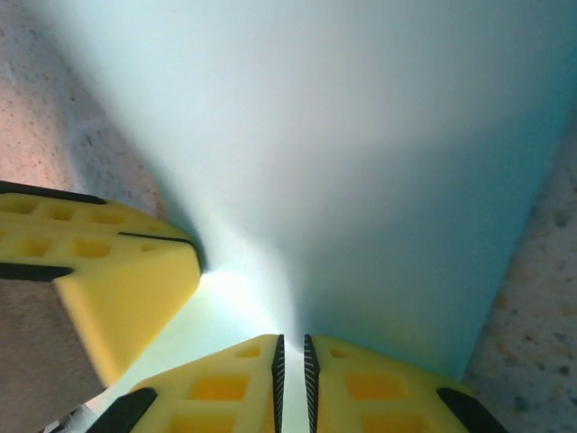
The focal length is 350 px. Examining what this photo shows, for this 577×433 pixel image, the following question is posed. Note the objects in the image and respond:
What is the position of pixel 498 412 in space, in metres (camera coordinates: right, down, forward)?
(0.040, 0.037, 0.067)

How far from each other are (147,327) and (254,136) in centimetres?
6.0

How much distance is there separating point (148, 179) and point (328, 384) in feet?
0.291

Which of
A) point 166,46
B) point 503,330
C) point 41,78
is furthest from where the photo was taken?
point 41,78

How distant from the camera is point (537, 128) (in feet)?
0.159

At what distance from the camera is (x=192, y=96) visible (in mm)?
90

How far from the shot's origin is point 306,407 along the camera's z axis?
10.7 cm

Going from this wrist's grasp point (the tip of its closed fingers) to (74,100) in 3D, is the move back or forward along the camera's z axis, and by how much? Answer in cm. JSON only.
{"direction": "forward", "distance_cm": 4.0}

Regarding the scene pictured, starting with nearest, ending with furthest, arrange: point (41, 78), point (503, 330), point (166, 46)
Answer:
point (503, 330) < point (166, 46) < point (41, 78)

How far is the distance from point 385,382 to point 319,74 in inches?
2.38

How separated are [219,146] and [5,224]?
59mm

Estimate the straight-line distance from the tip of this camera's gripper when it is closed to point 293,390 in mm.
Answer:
23

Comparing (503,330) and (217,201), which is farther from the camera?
(217,201)

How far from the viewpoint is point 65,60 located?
12.7 centimetres

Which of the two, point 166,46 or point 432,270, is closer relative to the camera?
point 432,270

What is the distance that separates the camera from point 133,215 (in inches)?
4.47

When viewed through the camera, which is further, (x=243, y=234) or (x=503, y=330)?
(x=243, y=234)

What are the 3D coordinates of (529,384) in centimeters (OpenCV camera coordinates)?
(4.2, 2.9, 6.2)

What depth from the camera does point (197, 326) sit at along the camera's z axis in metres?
0.133

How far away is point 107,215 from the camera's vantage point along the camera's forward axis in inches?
4.30

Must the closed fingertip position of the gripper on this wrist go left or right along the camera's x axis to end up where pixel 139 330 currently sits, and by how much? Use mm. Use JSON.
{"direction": "left", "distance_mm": 42}

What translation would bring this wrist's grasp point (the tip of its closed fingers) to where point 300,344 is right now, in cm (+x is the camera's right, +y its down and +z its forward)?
(0.2, 0.0, 0.5)

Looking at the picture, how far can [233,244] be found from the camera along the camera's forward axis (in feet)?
0.331

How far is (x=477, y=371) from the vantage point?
67 millimetres

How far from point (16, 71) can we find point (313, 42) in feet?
0.536

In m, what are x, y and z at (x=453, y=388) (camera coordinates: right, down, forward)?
(0.029, 0.030, 0.063)

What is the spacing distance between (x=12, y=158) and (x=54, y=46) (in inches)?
4.62
